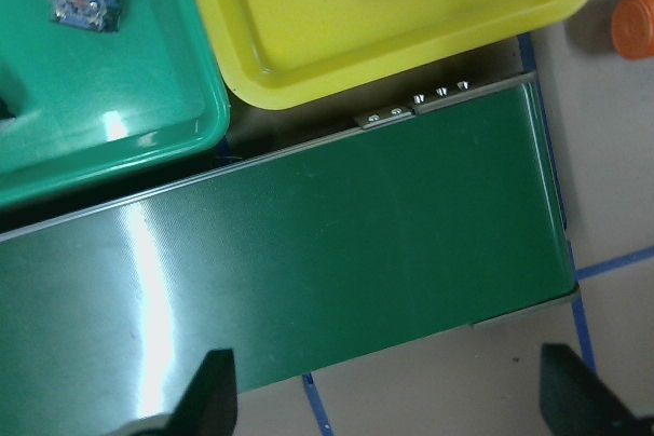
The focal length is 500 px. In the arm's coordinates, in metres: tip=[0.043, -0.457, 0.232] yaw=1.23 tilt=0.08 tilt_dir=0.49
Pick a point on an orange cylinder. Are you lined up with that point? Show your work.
Orange cylinder: pixel (651, 23)
Spot straight below the gripper: (351, 225)
Error right in the picture: about 0.201 m
Error up in the picture: about 0.124 m
Picture right, in the arm's axes = (cos(yaw), sin(yaw)) = (cos(1.23), sin(1.23)) = (0.334, 0.942)
Picture up, in the arm's axes = (-sin(yaw), cos(yaw)) = (-0.942, 0.334)
Move = error right * picture right + error up * picture up = 0.201 * (0.334, 0.942) + 0.124 * (-0.942, 0.334) = (-0.050, 0.231) m
New position = tip + move = (0.043, -0.457) + (-0.050, 0.231) = (-0.007, -0.226) m
Distance to move = sqrt((-0.050)^2 + 0.231^2) = 0.236 m
Lined up (within 0.02 m)? 0.236 >= 0.02, so no
